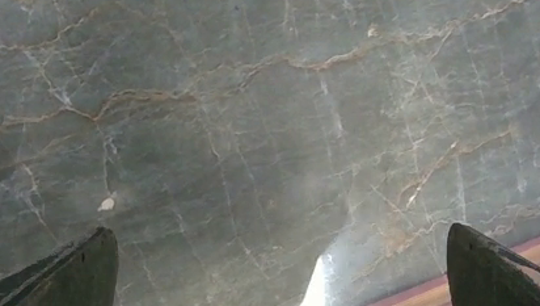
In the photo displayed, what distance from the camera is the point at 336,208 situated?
7.89 inches

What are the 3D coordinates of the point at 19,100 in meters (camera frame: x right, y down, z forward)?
(-0.069, -0.014, 0.159)

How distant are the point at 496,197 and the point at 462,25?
7.1 centimetres

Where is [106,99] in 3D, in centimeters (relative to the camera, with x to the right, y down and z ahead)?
(-4.7, -1.6, 16.7)

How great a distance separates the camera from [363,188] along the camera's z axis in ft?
0.669

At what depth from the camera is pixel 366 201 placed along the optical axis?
0.672 feet

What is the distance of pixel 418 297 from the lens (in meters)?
0.219

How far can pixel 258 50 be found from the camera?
0.603 ft

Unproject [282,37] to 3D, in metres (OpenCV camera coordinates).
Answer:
(0.004, -0.037, 0.186)

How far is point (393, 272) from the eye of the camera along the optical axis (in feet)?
0.699

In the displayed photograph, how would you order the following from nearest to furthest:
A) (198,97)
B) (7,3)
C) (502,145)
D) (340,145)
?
(7,3) < (198,97) < (340,145) < (502,145)

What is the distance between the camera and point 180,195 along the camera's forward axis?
17.8cm

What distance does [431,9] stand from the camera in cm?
20.7

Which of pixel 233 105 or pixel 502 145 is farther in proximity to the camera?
pixel 502 145

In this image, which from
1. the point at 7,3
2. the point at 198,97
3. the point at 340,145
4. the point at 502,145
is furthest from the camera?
the point at 502,145

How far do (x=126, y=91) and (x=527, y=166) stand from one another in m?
0.165

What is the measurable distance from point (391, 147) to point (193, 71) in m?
0.078

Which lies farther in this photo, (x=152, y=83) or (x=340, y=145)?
(x=340, y=145)

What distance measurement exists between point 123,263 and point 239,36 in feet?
0.259

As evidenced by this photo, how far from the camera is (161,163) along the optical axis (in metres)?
0.175

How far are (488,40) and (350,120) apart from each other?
2.68 inches

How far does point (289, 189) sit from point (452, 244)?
0.218 feet

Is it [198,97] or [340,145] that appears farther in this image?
[340,145]
